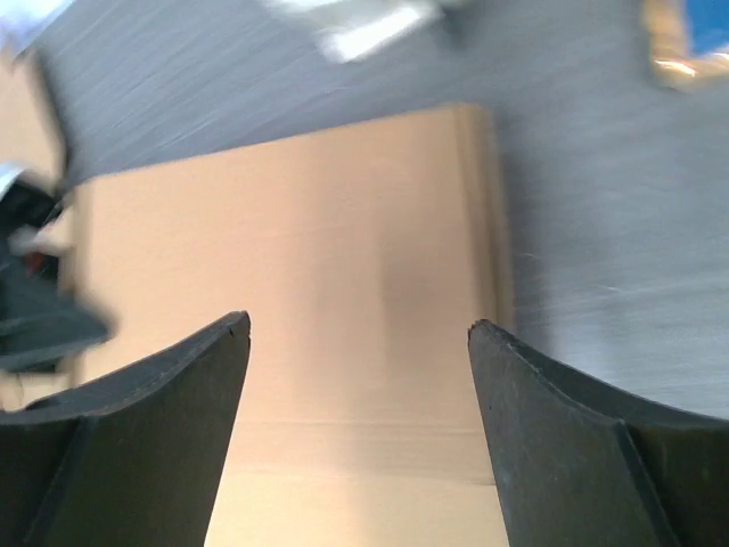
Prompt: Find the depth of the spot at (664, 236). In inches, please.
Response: 9.2 in

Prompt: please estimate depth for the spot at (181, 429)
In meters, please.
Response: 0.096 m

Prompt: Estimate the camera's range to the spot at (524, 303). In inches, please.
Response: 10.7 in

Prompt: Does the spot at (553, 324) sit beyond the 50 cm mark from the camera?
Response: no

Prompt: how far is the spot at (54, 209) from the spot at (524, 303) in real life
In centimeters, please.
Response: 36.9 cm

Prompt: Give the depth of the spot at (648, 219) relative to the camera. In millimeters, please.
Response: 237 mm

